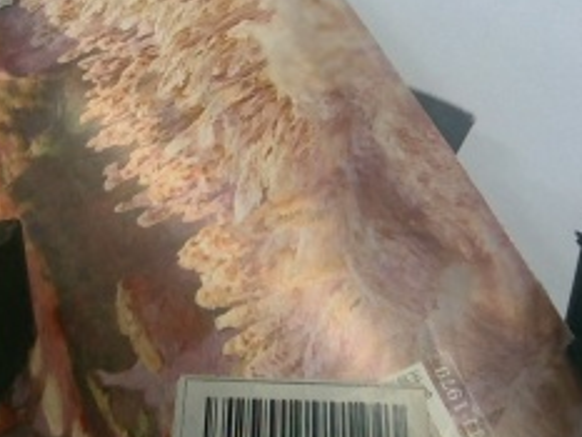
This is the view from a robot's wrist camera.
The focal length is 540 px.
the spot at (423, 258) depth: 3.8 inches
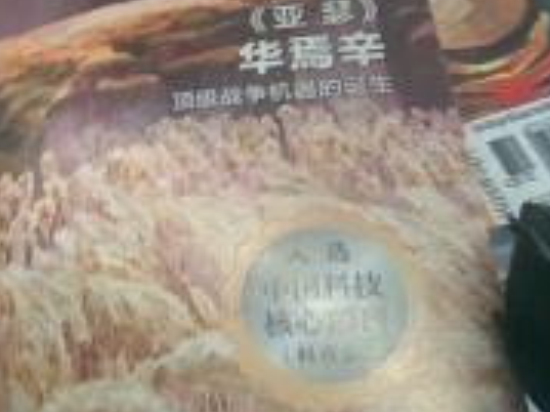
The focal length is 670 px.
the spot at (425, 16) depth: 4.6 inches
